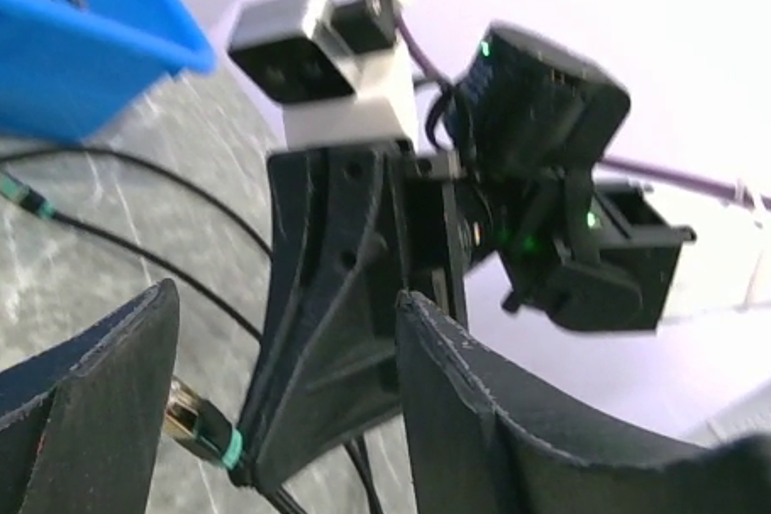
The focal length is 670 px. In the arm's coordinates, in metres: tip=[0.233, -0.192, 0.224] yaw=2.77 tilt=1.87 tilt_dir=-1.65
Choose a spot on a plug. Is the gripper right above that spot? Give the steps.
Plug: at (195, 426)
Going straight down, the gripper lands: below the image
Gap right in the image: about 0.016 m
Gap up in the image: about 0.015 m
Image right, in the arm's axes = (cos(yaw), sin(yaw)) = (cos(2.77), sin(2.77)) = (-0.932, 0.363)
Image up, in the arm's axes = (-sin(yaw), cos(yaw)) = (-0.363, -0.932)
Move = gap right * image right + gap up * image up = 0.016 * (-0.932, 0.363) + 0.015 * (-0.363, -0.932) = (-0.020, -0.008) m
Goal = tip + move = (0.233, -0.192) + (-0.020, -0.008) = (0.213, -0.200) m
Distance to move = sqrt((-0.020)^2 + (-0.008)^2) = 0.022 m
Lined up (within 0.02 m)? 0.022 >= 0.02, so no
